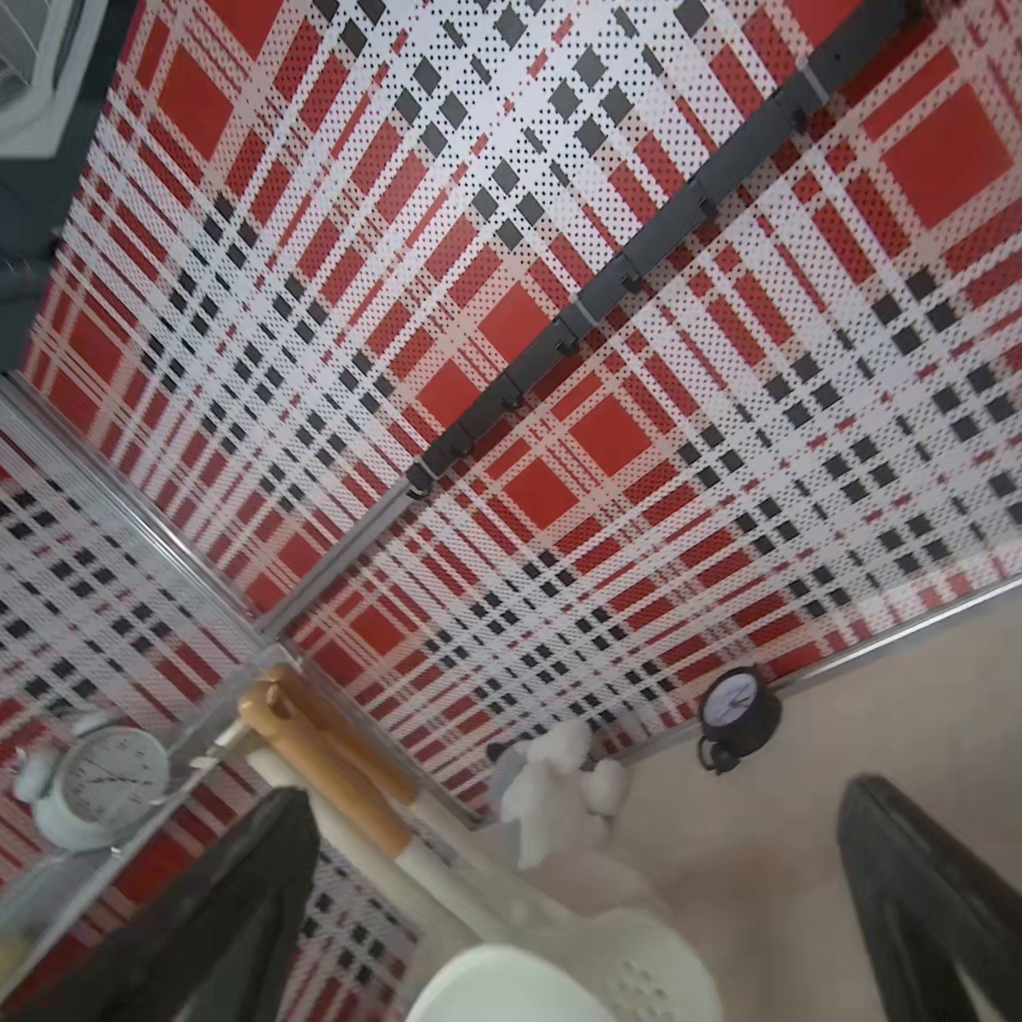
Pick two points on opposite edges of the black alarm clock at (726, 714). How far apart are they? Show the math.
True size ≈ 8.2 cm
Edges: (708, 690), (754, 750)
Size in the image = √((754 - 708)² + (750 - 690)²) = 76 px
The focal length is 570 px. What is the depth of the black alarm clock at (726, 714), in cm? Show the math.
Distance = focal length · true size / size in the image = 570 · 8.2 / 76 = 61.5 cm
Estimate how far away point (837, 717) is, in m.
0.580
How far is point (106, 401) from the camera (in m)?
0.811
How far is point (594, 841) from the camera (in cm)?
67.6
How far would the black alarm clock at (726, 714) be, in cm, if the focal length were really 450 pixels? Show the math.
Distance = focal length · true size / size in the image = 450 · 8.2 / 76 = 48.6 cm
